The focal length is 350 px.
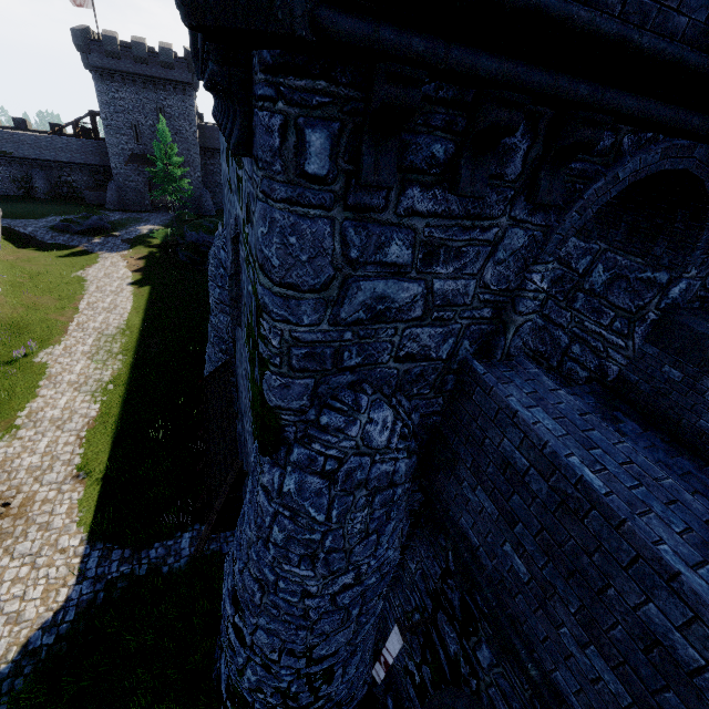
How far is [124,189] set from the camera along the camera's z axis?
43.9m

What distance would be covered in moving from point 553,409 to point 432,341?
1.65 m

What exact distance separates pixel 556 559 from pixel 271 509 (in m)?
3.55

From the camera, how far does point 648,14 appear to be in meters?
2.75

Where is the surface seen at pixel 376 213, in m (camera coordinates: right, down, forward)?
(0.21, -1.36, 3.43)

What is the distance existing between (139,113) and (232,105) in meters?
49.7

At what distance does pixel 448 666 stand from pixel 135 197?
5436 centimetres

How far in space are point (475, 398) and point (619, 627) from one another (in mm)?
2622

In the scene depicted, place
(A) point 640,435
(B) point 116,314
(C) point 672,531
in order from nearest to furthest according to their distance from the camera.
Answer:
(C) point 672,531
(A) point 640,435
(B) point 116,314

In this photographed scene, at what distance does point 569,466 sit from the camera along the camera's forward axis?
3.62 metres

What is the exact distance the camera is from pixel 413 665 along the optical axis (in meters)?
8.32

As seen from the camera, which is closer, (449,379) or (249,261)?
(249,261)

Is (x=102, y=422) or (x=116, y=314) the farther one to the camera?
(x=116, y=314)

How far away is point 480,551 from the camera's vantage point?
198 inches

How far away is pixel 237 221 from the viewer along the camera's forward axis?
20.0 feet

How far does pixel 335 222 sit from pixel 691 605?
168 inches

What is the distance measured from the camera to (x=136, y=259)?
32344 mm

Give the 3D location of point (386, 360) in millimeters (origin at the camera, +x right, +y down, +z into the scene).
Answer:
(407, 79, 4570)

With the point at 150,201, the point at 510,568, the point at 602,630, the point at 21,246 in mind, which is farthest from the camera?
the point at 150,201

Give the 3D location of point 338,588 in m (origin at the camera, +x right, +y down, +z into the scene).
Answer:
(-0.26, 3.76, 5.69)

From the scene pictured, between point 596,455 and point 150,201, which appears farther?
point 150,201

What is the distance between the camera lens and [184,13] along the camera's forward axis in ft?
7.50

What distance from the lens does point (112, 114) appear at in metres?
39.8
